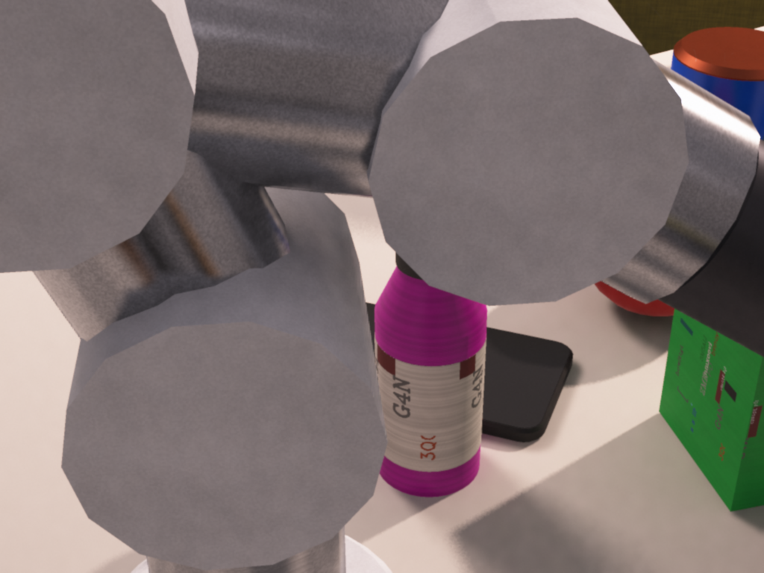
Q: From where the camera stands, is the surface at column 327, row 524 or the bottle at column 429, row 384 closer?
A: surface at column 327, row 524
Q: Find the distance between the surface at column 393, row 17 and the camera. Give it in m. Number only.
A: 0.306
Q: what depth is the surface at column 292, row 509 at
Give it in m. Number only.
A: 0.330
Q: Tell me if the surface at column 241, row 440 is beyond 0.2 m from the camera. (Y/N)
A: Y
